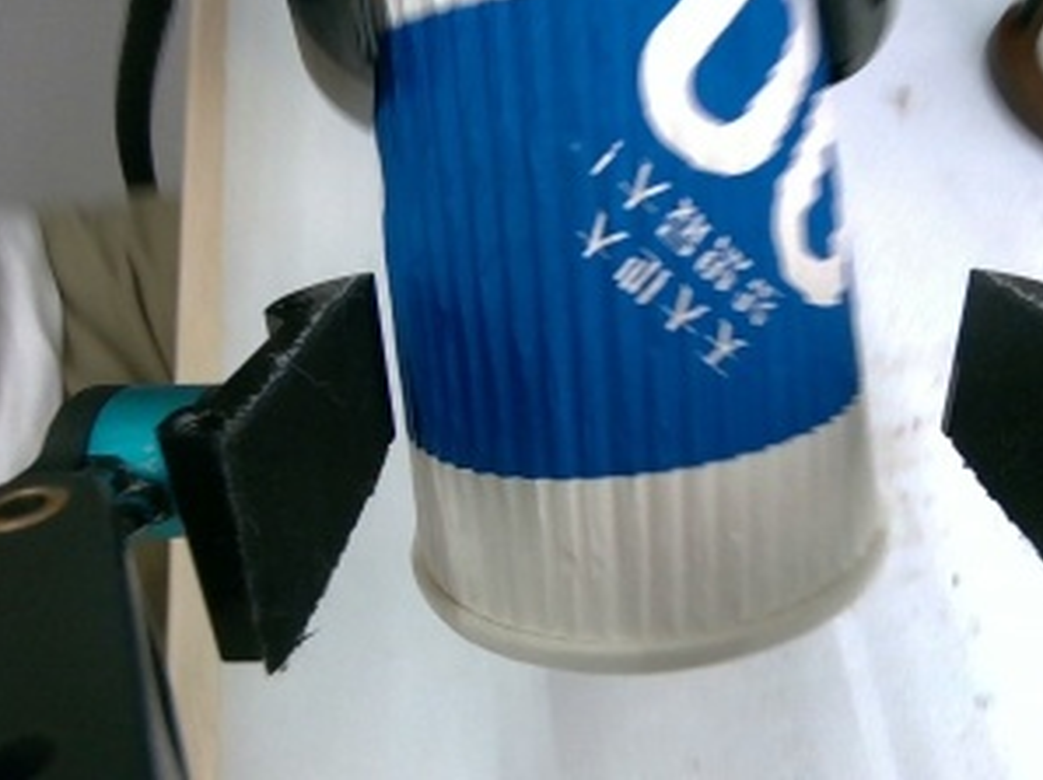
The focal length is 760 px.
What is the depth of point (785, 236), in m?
0.087
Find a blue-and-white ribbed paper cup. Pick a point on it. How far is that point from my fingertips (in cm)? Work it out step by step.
Where the fingertips would meet: at (668, 403), depth: about 11.2 cm
Blue-and-white ribbed paper cup: at (652, 512), depth: about 8.6 cm
Forward = object depth - fingertip depth = 8.6 - 11.2 = -2.6 cm
Right of the fingertips: about -0.4 cm
Down from the fingertips: about 1.1 cm
Straight-line distance = sqrt(forward^2 + right^2 + down^2) = sqrt((-2.6)^2 + (-0.4)^2 + 1.1^2) = 2.9 cm
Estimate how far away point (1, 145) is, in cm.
94.1
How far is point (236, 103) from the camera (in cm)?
27.0
